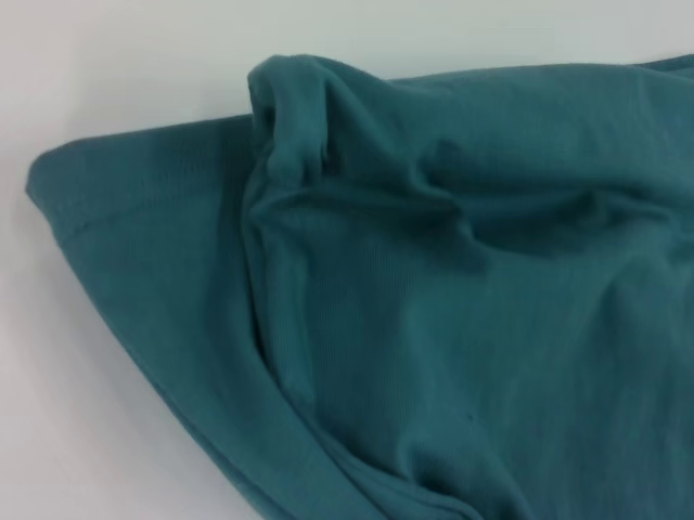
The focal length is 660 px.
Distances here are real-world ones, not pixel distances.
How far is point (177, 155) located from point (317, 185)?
4.4 cm

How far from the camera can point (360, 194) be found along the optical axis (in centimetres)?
20.1

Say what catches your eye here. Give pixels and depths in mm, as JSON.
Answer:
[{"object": "shirt", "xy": [434, 304], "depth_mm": 204}]

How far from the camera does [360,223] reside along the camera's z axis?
8.05 inches

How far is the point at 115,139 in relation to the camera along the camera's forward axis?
20.0 centimetres

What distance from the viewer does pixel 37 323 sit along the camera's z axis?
18.6cm

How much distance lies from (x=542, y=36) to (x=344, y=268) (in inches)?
7.01

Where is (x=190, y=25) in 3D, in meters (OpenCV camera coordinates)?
(-0.054, -0.086, 0.241)

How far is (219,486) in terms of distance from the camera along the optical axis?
186mm

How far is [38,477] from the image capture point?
0.571ft

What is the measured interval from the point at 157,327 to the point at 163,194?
0.133 feet

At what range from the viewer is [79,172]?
191 mm

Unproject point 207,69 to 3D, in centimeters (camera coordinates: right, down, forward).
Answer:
(-4.7, -6.9, 23.6)

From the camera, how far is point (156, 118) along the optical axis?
0.221m

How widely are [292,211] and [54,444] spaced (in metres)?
0.092
